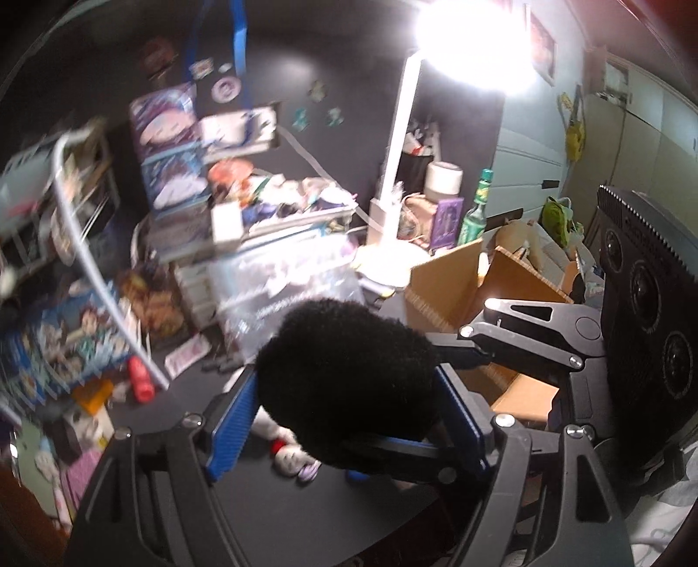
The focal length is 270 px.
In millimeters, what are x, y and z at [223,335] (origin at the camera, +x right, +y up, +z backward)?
(-209, -68, -412)

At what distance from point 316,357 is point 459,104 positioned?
0.703m

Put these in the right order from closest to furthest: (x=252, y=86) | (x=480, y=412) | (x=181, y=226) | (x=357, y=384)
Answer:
1. (x=480, y=412)
2. (x=357, y=384)
3. (x=181, y=226)
4. (x=252, y=86)

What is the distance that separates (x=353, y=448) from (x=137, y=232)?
385 mm

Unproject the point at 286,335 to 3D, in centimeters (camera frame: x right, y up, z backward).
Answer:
(-2.6, -1.7, -10.8)

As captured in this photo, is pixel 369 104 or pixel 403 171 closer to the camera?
pixel 369 104

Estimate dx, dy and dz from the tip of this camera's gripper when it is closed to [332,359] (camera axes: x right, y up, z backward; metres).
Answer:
(-0.006, 0.010, 0.032)

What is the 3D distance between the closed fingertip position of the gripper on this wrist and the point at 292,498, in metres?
0.235

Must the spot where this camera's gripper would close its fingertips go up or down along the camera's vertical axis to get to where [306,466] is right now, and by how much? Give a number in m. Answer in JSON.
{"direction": "down", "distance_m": 0.165}

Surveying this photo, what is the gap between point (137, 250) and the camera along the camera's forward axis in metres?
0.296

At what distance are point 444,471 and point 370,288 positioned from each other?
44.2 centimetres

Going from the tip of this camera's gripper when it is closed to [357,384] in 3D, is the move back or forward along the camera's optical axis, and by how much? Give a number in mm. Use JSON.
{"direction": "back", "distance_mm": 34}

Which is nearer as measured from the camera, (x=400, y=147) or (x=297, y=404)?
(x=297, y=404)

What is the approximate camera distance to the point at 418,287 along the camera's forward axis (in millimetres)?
287

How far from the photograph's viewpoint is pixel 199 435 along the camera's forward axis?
6.8cm

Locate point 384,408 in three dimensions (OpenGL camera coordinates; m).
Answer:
(0.014, -0.045, -0.098)

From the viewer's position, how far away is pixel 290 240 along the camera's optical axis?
1.317 feet

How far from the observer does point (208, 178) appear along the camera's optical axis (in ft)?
1.134

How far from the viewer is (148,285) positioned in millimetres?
319

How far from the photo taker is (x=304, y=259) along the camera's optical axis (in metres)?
0.406

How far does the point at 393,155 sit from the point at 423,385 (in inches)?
18.11

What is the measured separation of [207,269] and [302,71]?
430mm

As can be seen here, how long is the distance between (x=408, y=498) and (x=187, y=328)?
1.393 ft

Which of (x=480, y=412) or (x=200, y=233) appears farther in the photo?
(x=200, y=233)

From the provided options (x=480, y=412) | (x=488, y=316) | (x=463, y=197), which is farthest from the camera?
(x=463, y=197)

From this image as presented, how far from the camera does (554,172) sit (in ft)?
3.842

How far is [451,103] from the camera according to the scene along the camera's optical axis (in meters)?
0.513
